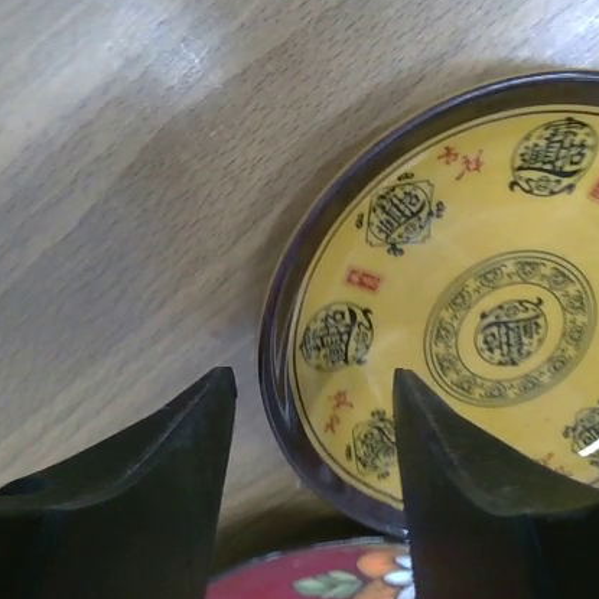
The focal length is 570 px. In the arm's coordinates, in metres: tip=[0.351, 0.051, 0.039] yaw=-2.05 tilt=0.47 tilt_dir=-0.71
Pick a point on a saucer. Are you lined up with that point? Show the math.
Saucer: pixel (553, 246)
Where the gripper would land: (309, 355)
Error right in the picture ≈ 0.072 m
Error up in the picture ≈ 0.028 m
Picture right, in the arm's axes = (cos(yaw), sin(yaw)) = (cos(-2.05), sin(-2.05)) = (-0.461, -0.887)
Picture up, in the arm's axes = (-sin(yaw), cos(yaw)) = (0.887, -0.461)
Move = error right · picture right + error up · picture up = 0.072 · (-0.461, -0.887) + 0.028 · (0.887, -0.461) = (-0.008, -0.077) m
New position = tip + move = (0.351, 0.051) + (-0.008, -0.077) = (0.343, -0.026) m
Length of the move = √((-0.008)² + (-0.077)²) = 0.077 m
Lined up (within 0.02 m)? 0.077 ≥ 0.02, so no
